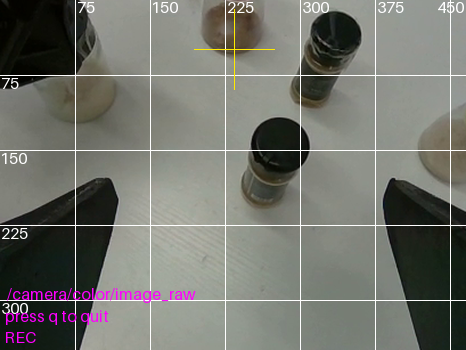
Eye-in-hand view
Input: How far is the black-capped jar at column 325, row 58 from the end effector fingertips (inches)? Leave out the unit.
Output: 9
